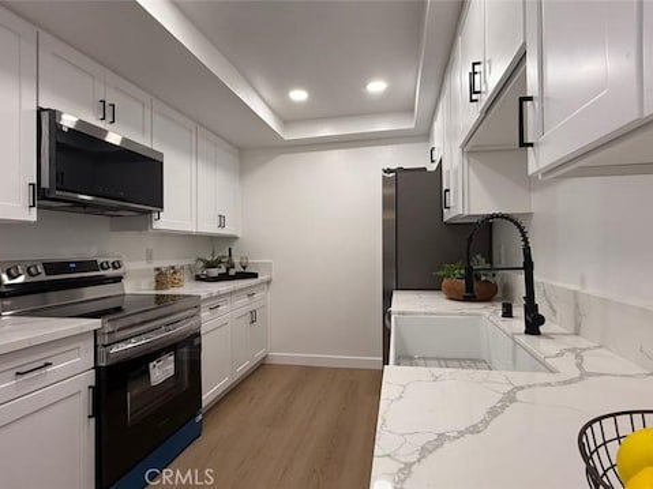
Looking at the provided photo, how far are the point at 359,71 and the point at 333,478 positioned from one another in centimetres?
253

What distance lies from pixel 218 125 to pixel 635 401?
10.2ft

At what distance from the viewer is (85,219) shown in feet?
7.56

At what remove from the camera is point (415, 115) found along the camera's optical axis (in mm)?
3085

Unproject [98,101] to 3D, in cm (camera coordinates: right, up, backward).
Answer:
(-121, 76, -202)

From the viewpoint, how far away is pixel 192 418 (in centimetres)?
226

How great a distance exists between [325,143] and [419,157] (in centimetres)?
93

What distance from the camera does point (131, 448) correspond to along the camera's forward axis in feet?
5.67

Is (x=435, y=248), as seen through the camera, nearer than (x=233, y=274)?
Yes

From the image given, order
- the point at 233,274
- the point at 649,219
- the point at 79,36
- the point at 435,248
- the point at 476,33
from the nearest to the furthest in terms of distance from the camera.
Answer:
the point at 649,219 < the point at 476,33 < the point at 79,36 < the point at 435,248 < the point at 233,274

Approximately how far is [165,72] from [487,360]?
2.27 metres

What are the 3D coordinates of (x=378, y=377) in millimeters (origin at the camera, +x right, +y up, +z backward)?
(470, -1199, -3324)

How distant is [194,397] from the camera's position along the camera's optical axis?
7.43 ft

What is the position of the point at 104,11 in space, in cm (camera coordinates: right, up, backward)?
(-94, 99, -161)

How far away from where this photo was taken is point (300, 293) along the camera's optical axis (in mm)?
3750

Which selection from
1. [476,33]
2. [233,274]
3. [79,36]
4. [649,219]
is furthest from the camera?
[233,274]

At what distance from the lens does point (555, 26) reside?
71 cm

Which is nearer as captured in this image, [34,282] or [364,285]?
[34,282]

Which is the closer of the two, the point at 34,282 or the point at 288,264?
the point at 34,282

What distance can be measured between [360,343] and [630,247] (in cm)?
282

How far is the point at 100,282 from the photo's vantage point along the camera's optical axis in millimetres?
2298

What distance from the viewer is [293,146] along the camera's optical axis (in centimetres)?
378

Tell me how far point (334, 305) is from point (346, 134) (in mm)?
1650
